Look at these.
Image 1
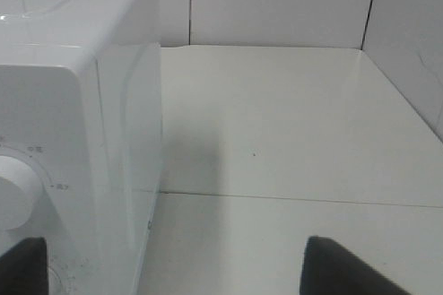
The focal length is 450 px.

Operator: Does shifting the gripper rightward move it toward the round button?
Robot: nope
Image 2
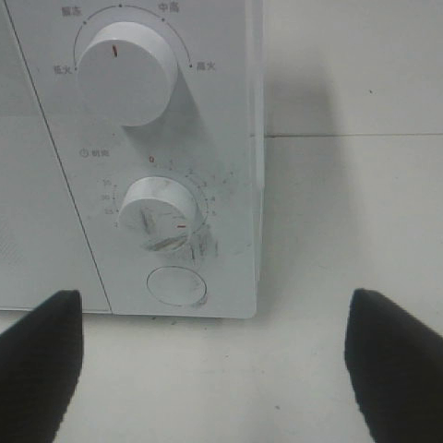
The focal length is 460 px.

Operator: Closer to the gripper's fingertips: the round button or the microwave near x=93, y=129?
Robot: the microwave
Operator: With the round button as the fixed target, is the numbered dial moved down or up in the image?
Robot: down
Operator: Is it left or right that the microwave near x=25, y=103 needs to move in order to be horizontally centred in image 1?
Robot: right
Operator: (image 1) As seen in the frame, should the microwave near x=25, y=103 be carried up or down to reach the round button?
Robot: down
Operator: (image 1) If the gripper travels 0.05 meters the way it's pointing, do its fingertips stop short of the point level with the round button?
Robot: yep
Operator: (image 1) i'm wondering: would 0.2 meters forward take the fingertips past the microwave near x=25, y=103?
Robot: yep
